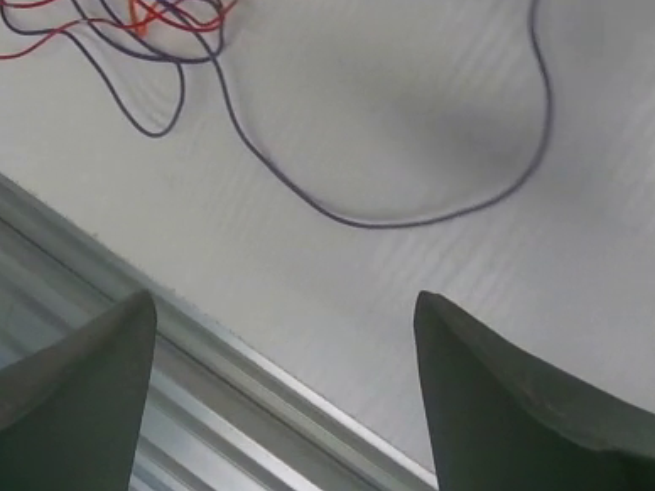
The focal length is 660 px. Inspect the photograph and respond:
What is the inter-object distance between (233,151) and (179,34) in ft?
0.17

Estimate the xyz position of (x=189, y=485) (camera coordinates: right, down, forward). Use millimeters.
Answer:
(-70, 121, 329)

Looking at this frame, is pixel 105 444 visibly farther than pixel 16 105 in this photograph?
No

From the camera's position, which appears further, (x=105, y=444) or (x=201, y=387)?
(x=201, y=387)

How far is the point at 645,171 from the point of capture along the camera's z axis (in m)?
0.23

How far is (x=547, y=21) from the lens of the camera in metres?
0.23

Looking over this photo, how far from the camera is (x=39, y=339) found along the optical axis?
0.33m

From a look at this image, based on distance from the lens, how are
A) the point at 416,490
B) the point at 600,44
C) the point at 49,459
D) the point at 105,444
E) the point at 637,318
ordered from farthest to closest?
the point at 416,490 → the point at 637,318 → the point at 600,44 → the point at 105,444 → the point at 49,459

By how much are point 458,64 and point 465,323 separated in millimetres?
143

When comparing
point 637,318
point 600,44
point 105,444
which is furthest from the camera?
point 637,318

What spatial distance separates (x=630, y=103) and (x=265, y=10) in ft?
0.45

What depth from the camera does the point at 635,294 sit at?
0.25m

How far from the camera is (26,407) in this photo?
0.269ft

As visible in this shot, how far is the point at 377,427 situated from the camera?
0.29 metres

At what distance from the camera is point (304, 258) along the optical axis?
27.9 cm

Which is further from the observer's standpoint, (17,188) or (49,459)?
(17,188)

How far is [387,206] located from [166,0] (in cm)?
12.3

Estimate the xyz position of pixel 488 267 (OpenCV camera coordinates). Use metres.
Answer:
(0.062, 0.008, 0.259)

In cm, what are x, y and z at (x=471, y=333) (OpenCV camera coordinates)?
(2.5, 1.5, 11.9)

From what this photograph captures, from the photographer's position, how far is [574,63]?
231 mm

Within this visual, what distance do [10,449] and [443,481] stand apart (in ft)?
0.27

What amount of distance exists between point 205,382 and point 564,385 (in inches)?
9.33

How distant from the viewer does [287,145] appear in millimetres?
267
